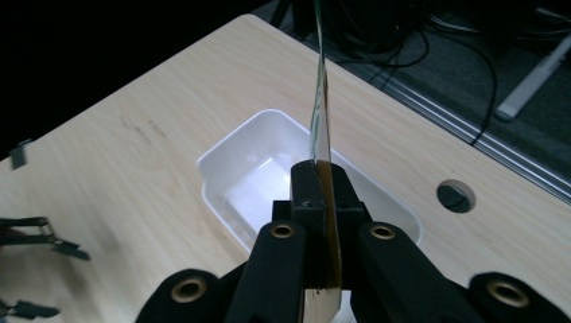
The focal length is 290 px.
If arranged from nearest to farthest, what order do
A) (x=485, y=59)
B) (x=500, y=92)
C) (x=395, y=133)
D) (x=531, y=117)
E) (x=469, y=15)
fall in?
(x=395, y=133), (x=531, y=117), (x=500, y=92), (x=485, y=59), (x=469, y=15)

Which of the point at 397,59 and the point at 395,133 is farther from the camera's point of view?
the point at 397,59

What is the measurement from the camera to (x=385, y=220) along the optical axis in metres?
0.331

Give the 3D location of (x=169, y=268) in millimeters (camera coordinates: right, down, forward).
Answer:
(-148, 137, 372)

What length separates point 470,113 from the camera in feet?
3.961

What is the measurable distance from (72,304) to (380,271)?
44.5 cm

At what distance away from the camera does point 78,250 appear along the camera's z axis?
34.1cm

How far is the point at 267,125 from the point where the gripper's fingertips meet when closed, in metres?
0.281

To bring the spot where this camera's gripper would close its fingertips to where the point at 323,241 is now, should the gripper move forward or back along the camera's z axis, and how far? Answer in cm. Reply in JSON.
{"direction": "back", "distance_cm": 3.3}

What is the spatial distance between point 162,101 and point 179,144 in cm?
10.6

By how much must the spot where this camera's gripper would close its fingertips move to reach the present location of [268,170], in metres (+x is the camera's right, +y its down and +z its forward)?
(-0.033, 0.007, 0.315)

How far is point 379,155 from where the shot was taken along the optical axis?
1.407ft

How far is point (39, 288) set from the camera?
375mm

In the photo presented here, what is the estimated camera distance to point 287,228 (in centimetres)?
7.1

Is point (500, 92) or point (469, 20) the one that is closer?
point (500, 92)

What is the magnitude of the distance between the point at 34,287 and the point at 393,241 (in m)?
0.490

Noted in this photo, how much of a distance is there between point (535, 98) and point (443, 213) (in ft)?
4.050

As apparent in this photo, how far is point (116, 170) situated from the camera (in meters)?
0.455

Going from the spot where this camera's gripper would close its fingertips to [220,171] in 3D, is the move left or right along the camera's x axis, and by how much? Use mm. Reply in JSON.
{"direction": "left", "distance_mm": 92}

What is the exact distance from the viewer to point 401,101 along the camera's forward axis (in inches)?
50.16

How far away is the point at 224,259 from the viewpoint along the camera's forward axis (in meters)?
0.372

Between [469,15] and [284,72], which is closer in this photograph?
[284,72]

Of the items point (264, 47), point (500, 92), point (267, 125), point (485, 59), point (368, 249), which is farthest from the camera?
point (485, 59)

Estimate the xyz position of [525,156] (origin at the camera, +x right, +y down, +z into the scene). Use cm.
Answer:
(90.5, -1.7, 109.1)

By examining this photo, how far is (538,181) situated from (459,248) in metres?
0.970

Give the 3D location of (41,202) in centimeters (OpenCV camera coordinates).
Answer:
(-36.8, 6.2, 43.8)

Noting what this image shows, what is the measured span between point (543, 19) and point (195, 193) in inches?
71.00
